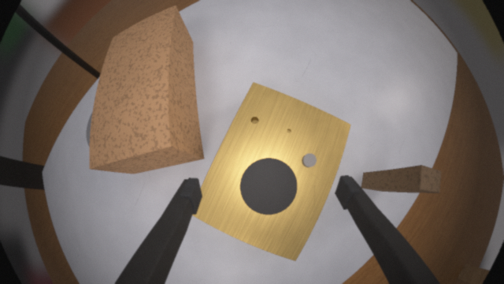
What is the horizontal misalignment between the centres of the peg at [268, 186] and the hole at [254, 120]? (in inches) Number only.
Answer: 2.5
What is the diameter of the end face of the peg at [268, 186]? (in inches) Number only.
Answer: 1.9
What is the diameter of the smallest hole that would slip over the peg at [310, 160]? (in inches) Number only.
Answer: 0.5
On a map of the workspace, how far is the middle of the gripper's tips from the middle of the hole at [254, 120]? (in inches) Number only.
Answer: 2.4
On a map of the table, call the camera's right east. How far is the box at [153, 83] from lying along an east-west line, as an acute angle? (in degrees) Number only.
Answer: 78
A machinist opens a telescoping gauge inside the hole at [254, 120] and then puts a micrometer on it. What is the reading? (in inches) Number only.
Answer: 0.3
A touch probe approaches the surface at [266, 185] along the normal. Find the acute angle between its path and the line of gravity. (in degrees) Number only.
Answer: 0
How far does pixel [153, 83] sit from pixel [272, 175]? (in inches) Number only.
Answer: 5.3
